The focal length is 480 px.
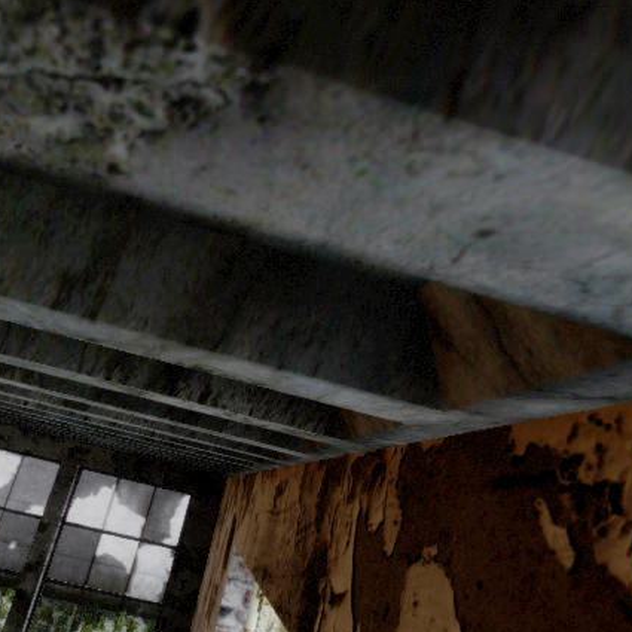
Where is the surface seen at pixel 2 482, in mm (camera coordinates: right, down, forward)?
(-10399, 5509, 14418)

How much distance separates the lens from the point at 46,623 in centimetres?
1156

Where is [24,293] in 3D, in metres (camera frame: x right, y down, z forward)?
(-0.43, -0.03, 0.66)

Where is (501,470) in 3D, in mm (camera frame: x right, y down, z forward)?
(279, 237, 740)

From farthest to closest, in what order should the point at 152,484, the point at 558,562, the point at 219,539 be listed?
the point at 152,484 → the point at 219,539 → the point at 558,562

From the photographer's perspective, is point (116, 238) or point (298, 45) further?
point (116, 238)

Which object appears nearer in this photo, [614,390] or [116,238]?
[614,390]

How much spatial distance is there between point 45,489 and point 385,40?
1805 centimetres

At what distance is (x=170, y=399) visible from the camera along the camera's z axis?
1207mm

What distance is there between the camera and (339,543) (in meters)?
1.34

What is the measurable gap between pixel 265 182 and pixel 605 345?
37 cm

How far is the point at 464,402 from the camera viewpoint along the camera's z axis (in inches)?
28.0

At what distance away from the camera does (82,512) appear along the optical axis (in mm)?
14727

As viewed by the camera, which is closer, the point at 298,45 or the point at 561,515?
the point at 298,45

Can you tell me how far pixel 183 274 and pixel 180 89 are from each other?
468 millimetres

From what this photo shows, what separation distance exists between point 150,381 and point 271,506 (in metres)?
1.70

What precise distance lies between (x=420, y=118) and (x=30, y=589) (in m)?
7.82

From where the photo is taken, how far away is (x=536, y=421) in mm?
702

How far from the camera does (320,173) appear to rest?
30 centimetres

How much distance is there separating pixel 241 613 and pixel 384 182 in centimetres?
420

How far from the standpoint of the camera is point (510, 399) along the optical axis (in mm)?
638

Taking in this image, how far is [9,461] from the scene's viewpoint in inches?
578

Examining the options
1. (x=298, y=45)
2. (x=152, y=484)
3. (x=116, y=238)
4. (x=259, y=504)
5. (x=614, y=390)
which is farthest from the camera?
(x=152, y=484)
